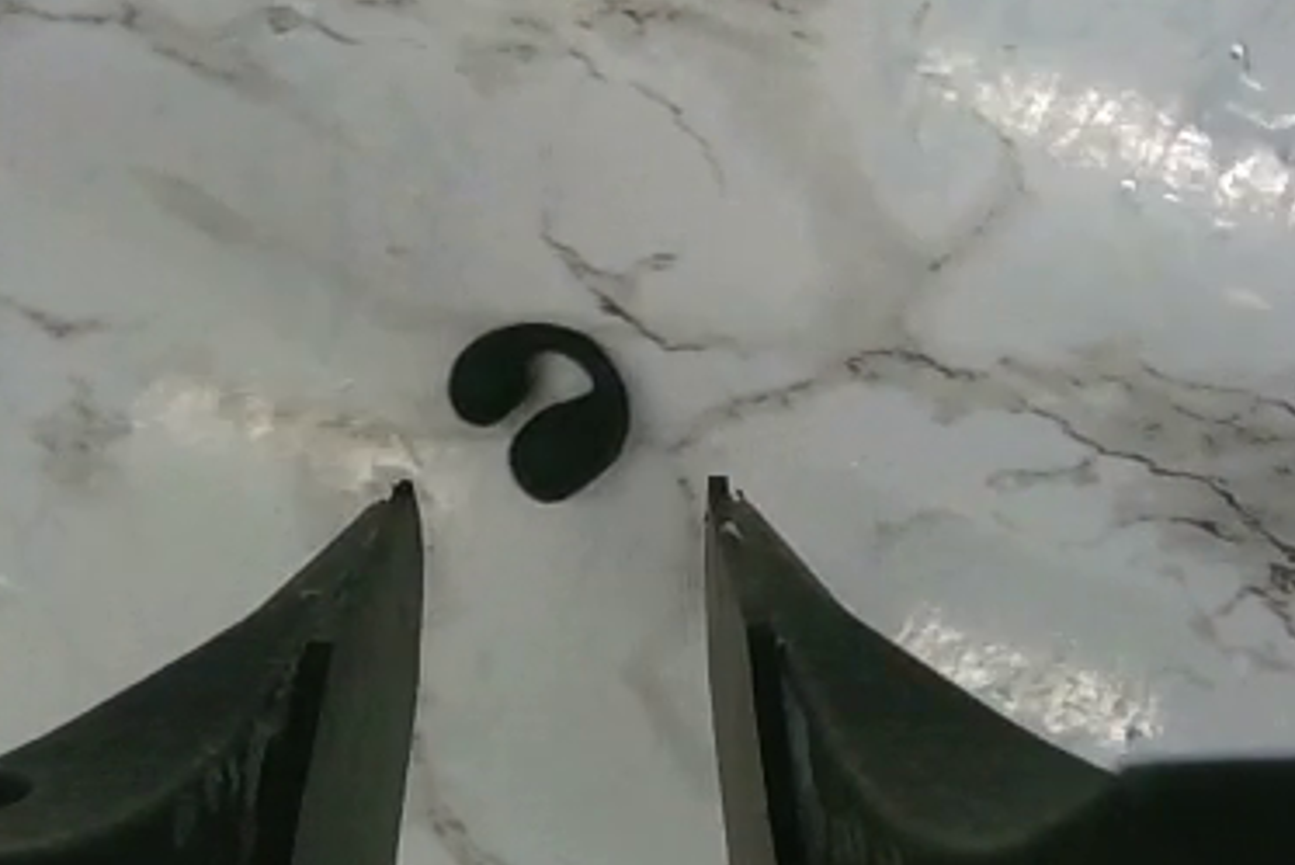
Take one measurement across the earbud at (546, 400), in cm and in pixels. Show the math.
Actual span ≈ 2.7 cm
Endpoints: (489, 333), (606, 471)
Span in the image = √((606 - 489)² + (471 - 333)²) = 181 px
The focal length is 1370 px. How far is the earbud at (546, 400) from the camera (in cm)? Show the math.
Distance = focal length × actual span / span in the image = 1370 × 2.7 / 181 = 20.4 cm
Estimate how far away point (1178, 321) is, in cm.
19.7
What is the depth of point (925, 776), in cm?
7.6
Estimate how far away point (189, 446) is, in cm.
21.4
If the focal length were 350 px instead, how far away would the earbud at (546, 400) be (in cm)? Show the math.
Distance = focal length × actual span / span in the image = 350 × 2.7 / 181 = 5.2 cm
